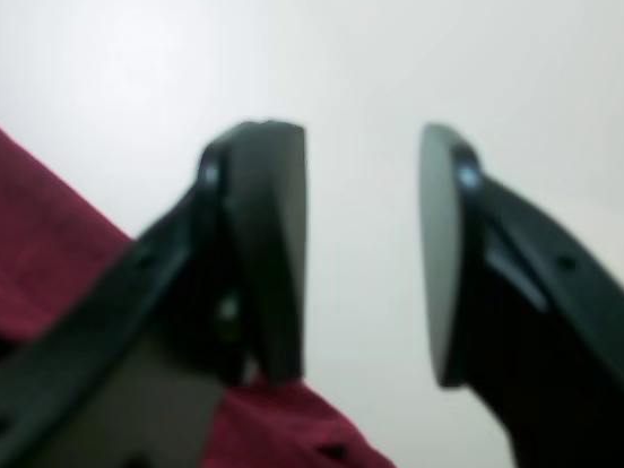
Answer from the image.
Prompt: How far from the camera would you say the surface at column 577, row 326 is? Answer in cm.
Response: 6.7

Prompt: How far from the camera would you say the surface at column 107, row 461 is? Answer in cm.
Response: 6.8

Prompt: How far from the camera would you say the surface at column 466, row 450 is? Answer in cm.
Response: 22.0

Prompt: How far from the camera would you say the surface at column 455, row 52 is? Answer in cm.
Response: 26.9

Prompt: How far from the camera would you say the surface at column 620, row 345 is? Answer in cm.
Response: 6.4

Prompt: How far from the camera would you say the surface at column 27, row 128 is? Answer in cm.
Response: 20.8

